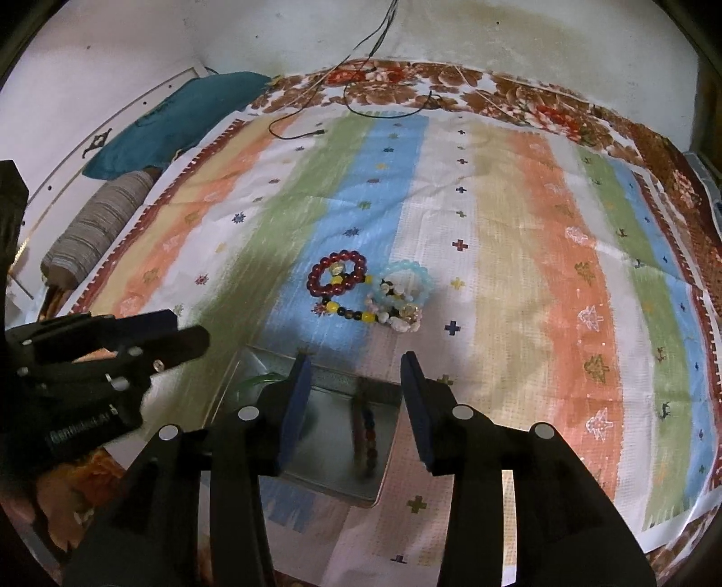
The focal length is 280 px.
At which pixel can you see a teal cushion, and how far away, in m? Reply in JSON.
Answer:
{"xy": [180, 117], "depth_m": 0.577}

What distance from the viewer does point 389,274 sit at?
31.7cm

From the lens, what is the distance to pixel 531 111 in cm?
53.8

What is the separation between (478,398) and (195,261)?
410 mm

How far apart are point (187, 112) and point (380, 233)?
0.772 m

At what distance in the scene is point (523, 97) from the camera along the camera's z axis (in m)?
0.553

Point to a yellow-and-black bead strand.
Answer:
[356, 314]

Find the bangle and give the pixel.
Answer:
[257,381]

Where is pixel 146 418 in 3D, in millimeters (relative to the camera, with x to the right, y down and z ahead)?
(-250, 144, 228)

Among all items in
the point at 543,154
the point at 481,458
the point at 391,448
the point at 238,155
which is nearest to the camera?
the point at 481,458

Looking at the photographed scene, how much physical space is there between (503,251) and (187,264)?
1.468 feet

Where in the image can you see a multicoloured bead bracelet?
(365, 433)

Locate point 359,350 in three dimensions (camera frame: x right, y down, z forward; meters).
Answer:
(-0.001, 0.055, 0.273)

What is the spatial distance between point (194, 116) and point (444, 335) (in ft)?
2.930

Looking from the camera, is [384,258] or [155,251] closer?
[384,258]

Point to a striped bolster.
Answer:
[99, 225]

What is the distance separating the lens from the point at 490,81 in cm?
58.4

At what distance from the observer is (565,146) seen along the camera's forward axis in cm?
46.7

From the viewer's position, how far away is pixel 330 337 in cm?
28.4

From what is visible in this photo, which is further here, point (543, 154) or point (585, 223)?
point (543, 154)

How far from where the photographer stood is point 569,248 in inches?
12.12

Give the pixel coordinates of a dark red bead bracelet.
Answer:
[336, 275]

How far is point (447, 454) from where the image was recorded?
0.216ft
